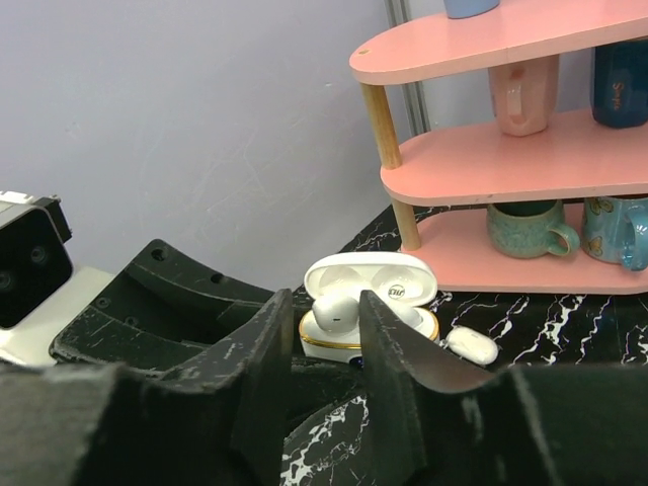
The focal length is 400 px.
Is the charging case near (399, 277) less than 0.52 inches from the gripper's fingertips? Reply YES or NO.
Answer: NO
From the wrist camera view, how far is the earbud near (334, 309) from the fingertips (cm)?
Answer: 0.6
